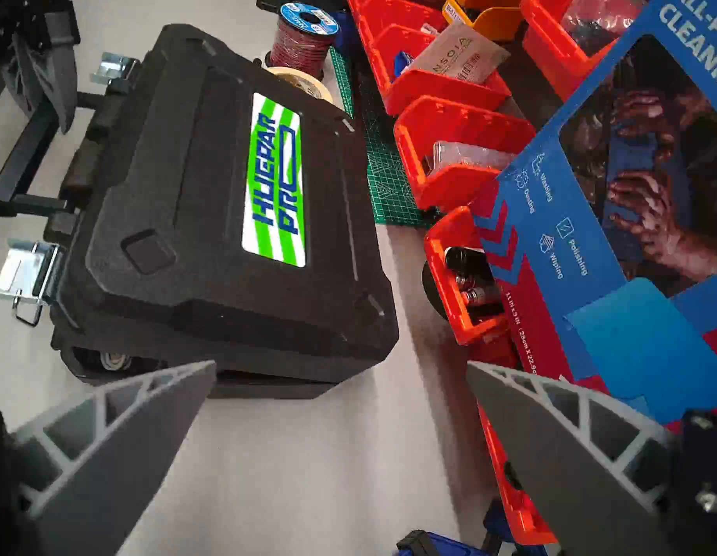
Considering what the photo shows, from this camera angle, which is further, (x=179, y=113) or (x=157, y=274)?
(x=179, y=113)

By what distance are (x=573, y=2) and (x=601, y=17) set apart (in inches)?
0.95

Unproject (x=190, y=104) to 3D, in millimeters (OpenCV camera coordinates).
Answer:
(-113, -117, 239)

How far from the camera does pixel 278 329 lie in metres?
0.214

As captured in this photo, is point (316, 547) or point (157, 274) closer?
point (157, 274)

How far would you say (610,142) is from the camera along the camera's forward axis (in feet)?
0.580

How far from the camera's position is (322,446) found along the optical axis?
1.040ft

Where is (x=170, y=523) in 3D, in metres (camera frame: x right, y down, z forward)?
(-0.133, 0.177, 0.246)

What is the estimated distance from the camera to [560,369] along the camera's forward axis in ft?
0.690

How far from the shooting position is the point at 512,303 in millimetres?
246

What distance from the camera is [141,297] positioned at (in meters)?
0.166

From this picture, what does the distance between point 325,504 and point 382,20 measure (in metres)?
0.600

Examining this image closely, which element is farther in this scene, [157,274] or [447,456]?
[447,456]

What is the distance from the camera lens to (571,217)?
201 millimetres

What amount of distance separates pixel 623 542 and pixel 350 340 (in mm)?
195

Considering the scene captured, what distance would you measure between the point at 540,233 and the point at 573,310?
1.94 inches

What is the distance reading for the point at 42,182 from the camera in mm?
330

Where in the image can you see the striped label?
(277, 178)
